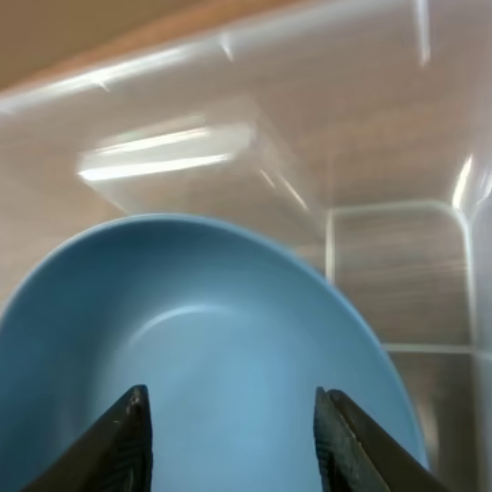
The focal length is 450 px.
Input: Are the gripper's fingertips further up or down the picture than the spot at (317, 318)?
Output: Down
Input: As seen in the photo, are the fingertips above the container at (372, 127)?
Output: No
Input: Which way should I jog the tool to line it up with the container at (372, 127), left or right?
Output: Right
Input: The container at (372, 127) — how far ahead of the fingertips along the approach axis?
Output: Around 10.3 cm
